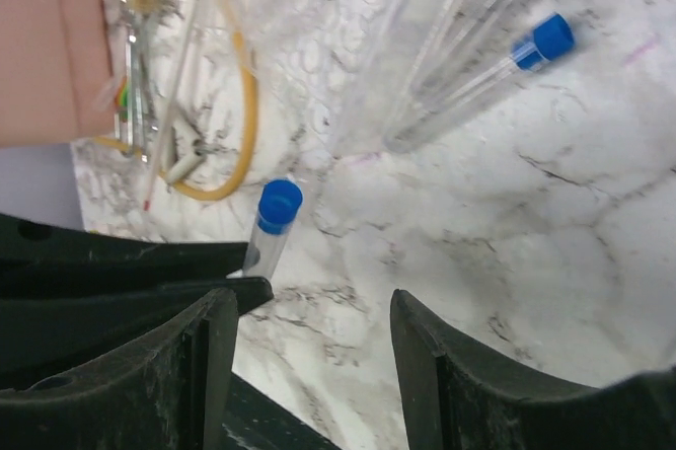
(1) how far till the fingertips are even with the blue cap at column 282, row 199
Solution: ~19 millimeters
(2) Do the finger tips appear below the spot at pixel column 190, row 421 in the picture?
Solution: nope
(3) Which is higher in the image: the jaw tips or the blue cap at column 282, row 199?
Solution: the blue cap at column 282, row 199
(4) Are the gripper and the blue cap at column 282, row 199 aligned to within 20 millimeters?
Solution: nope
